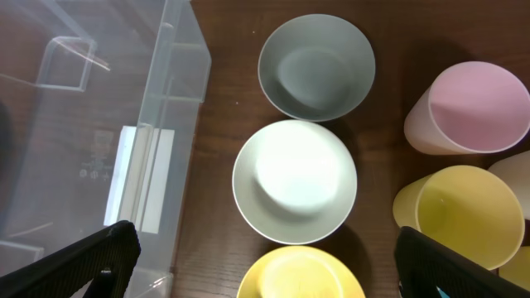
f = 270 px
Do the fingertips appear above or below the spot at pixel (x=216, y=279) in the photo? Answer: above
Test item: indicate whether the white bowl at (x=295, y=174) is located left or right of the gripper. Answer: right
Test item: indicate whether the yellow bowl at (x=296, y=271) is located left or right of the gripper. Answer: right
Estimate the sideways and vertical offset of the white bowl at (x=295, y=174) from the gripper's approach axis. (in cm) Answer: 3.5 cm right and 8.1 cm down
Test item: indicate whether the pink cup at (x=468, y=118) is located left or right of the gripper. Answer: right
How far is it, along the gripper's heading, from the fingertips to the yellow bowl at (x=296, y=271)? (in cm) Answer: around 13.2 cm
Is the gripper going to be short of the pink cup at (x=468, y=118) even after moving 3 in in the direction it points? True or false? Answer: true
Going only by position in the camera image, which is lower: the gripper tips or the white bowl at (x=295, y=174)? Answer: the gripper tips
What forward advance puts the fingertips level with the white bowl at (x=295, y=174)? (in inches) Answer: around 7.5 in
